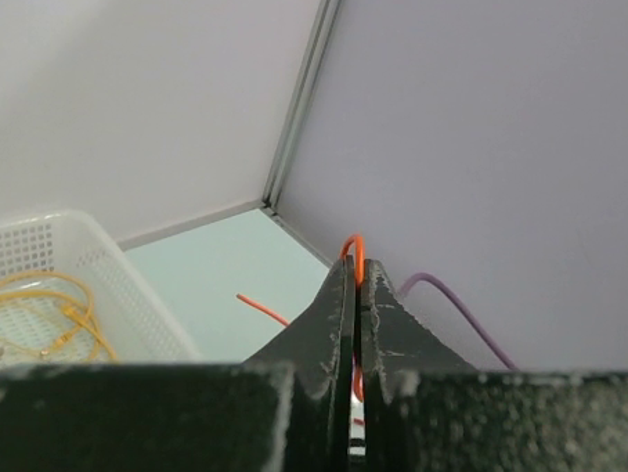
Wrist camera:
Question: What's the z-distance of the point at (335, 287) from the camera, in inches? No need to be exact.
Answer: 5 inches

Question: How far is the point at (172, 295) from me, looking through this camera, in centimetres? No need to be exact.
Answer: 88 centimetres

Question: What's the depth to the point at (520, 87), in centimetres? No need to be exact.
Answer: 78 centimetres

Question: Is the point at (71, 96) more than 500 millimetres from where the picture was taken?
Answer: yes

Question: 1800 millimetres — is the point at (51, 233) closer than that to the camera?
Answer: yes

